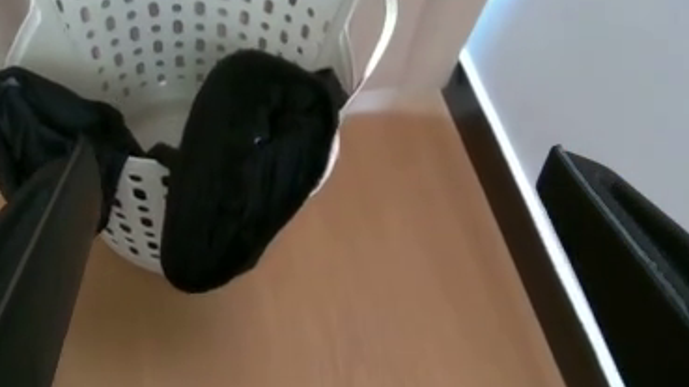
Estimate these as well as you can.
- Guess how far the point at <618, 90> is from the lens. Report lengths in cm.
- Roughly 76.8 centimetres from the viewpoint.
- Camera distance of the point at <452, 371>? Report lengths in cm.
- I'd estimate 88.8 centimetres.
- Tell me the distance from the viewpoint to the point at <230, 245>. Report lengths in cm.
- 58.1 centimetres or so.
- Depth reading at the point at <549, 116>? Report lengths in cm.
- It's 89.8 centimetres away.
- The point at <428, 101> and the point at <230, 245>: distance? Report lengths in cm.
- It's about 66.0 centimetres.
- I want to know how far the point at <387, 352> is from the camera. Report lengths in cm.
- The camera is 88.3 centimetres from the point at <387, 352>.
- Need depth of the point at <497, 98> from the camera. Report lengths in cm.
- The depth is 101.7 centimetres.
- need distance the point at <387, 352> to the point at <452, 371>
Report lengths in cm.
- About 9.6 centimetres.
